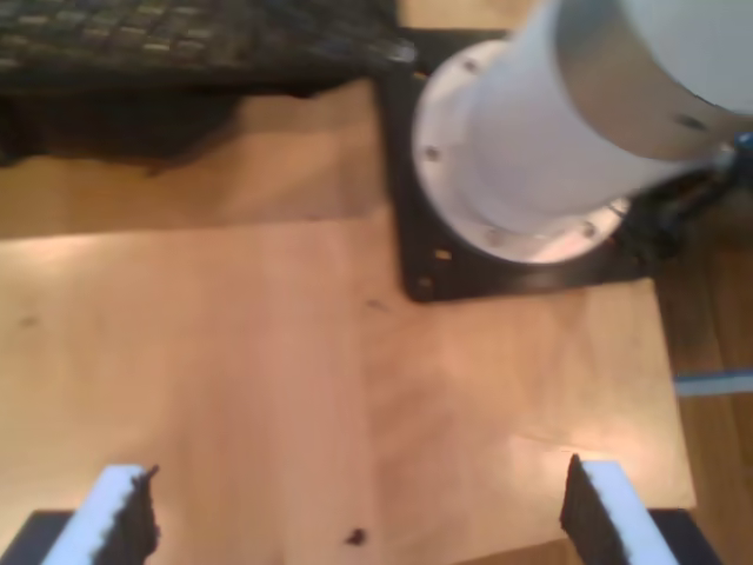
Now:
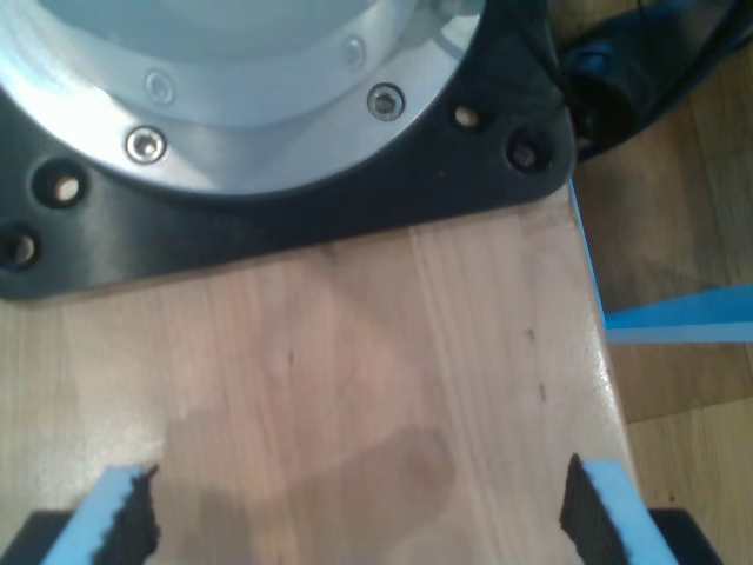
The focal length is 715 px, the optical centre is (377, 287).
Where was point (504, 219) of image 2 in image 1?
[623, 288]
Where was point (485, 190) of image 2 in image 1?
[618, 274]
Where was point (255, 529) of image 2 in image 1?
[516, 420]
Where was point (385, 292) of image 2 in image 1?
[573, 316]
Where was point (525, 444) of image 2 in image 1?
[632, 393]
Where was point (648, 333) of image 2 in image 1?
hidden
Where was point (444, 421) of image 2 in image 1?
[597, 379]
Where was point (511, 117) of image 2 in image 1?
[629, 243]
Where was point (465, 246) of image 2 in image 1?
[607, 299]
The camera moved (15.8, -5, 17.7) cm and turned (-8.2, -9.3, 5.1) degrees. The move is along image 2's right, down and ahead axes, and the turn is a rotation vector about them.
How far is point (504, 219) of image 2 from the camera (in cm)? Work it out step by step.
Same point in image 1: (623, 288)
Lens distortion: small
Corrected for the turn = (623, 288) rotated by (8.2, 9.3, -5.1) degrees = (760, 152)
Shift in x = 760 - 504 = 256 px
Pixels from centre = 760 - 377 = 383 px
Depth = (focal length × move right - pixels from centre × move ahead) / shift = (715 × 15.8 - 383 × 17.7) / 256 = (11297 - 6779.1) / 256 = 4517.9 / 256 = 17.6 cm
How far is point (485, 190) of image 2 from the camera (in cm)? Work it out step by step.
Same point in image 1: (618, 274)
Lens distortion: small
Corrected for the turn = (618, 274) rotated by (8.2, 9.3, -5.1) degrees = (754, 137)
Shift in x = 754 - 485 = 269 px
Pixels from centre = 754 - 377 = 377 px
Depth = (focal length × move right - pixels from centre × move ahead) / shift = (715 × 15.8 - 377 × 17.7) / 269 = (11297 - 6672.9) / 269 = 4624.1 / 269 = 17.2 cm
